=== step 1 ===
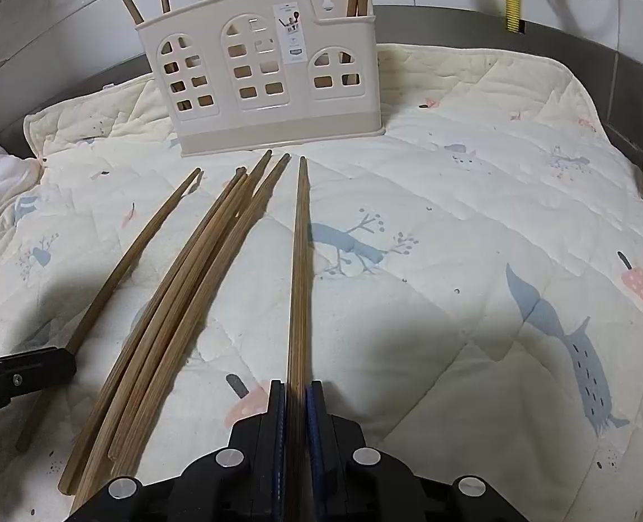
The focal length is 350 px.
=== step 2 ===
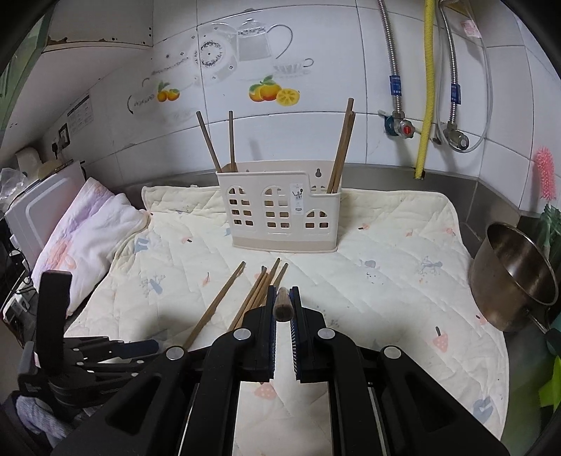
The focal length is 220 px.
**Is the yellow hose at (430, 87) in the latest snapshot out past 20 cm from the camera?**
Yep

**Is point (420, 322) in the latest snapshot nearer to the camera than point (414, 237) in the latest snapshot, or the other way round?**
Point (420, 322) in the latest snapshot

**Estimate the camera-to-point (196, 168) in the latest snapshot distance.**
About 47.1 cm

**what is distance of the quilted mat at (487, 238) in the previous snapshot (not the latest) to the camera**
About 17.5 cm

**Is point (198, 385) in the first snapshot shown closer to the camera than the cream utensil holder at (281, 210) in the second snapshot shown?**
Yep

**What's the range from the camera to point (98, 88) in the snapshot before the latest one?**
About 33.9 cm

